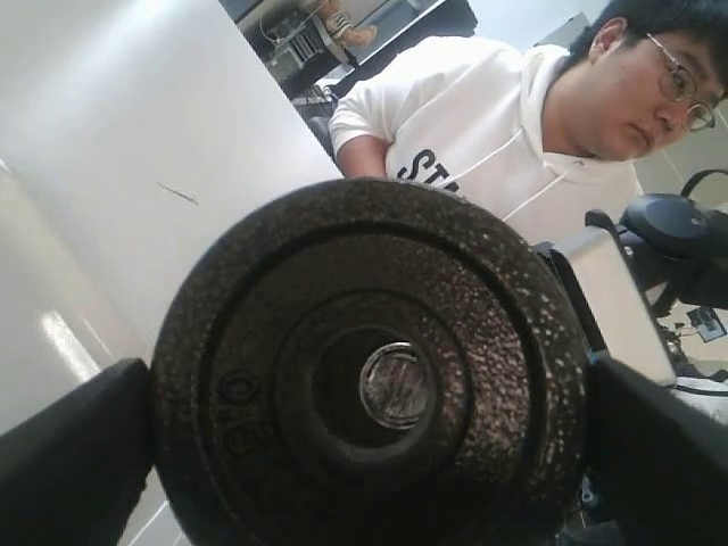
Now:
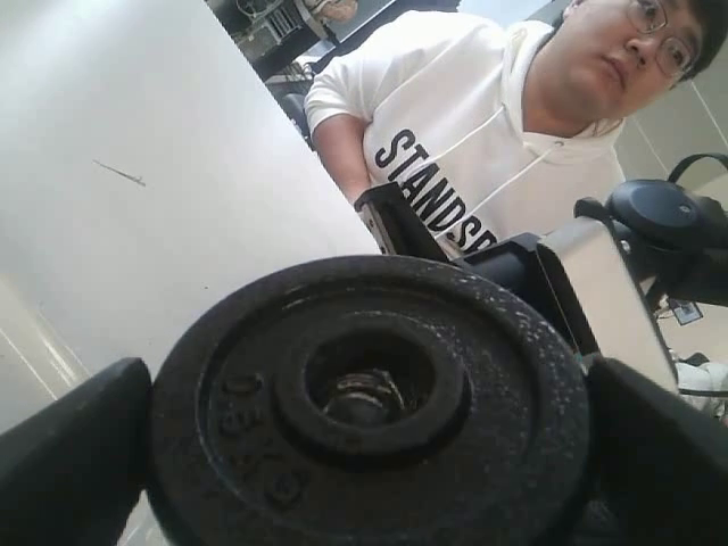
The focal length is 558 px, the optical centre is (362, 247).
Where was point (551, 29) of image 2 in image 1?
[568, 53]
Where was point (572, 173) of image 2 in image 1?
[590, 190]
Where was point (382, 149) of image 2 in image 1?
[404, 168]
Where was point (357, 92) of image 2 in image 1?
[380, 115]
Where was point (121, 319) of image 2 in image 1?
hidden
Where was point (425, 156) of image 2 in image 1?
[446, 175]
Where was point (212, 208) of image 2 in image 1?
hidden
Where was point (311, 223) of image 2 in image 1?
hidden
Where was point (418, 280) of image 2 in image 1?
moved
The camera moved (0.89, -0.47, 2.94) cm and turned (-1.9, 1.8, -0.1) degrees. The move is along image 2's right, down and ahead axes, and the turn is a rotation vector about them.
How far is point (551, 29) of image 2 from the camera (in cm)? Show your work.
Match in image 1: (568, 53)
Lens distortion: small
With the camera's turn undone = (568, 53) rotated by (1.9, -1.8, 0.1) degrees = (551, 35)
Shift in y = 35 - 29 = 6 px, too small to triangulate
Depth ≈ 76.0 cm
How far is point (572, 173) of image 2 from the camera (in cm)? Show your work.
Match in image 1: (590, 190)
Lens distortion: small
With the camera's turn undone = (590, 190) rotated by (1.9, -1.8, 0.1) degrees = (571, 172)
Shift in x = 571 - 572 = -1 px, too small to triangulate
Depth ≈ 76.2 cm
